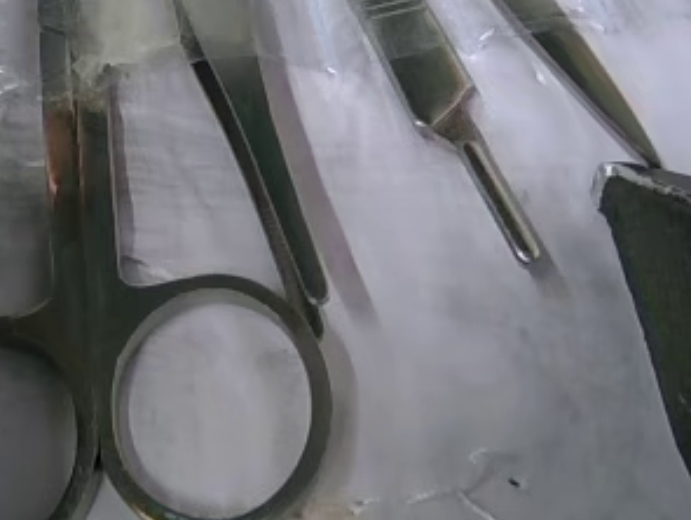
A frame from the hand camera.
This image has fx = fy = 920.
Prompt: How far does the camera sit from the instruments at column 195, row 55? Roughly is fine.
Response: Maybe 12 cm.

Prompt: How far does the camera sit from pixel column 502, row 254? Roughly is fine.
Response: Maybe 11 cm.

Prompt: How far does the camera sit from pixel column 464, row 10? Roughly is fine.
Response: Maybe 13 cm.

